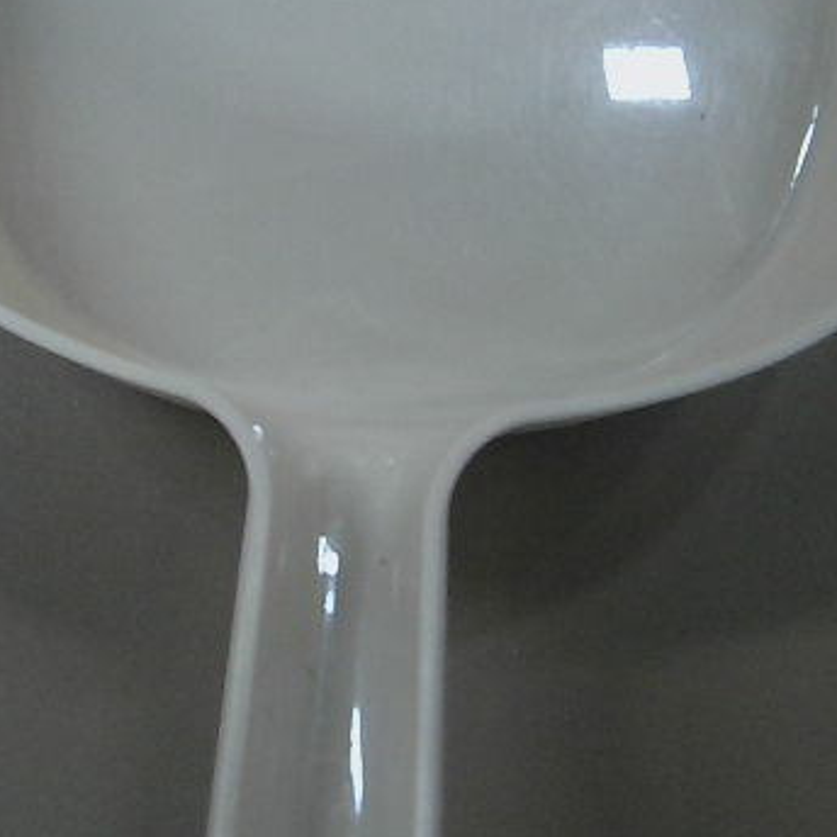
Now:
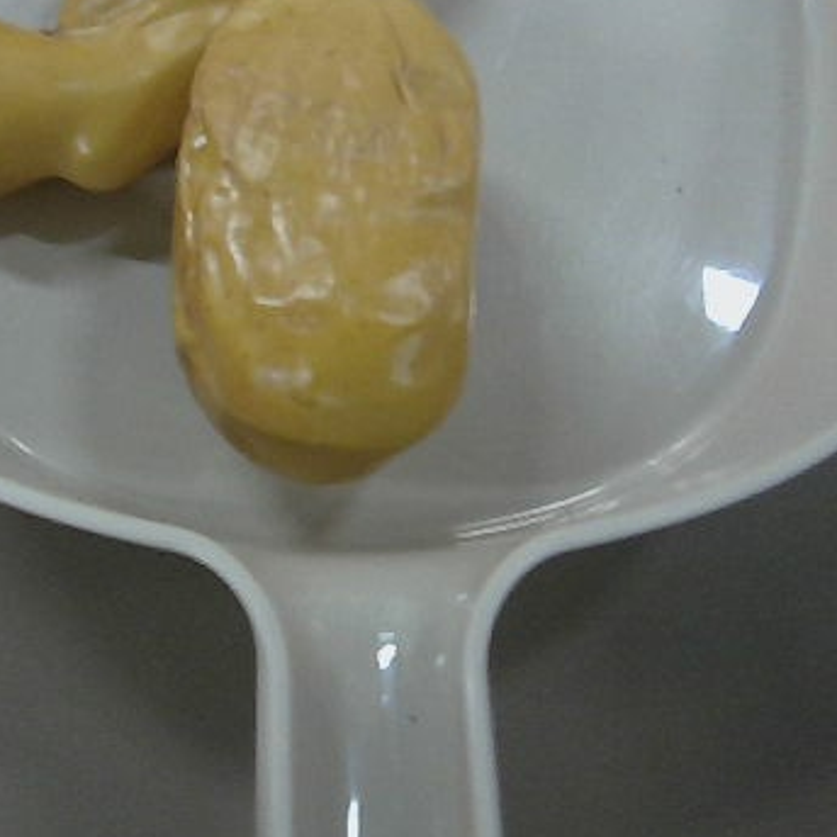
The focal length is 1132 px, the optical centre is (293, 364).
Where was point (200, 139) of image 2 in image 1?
moved
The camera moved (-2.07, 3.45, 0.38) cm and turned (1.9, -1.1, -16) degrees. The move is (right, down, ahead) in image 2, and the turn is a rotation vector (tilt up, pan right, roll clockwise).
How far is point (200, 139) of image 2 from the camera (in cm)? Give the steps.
In image 1: it moved, so can't triangulate
Depth by eye ~ 18.9 cm
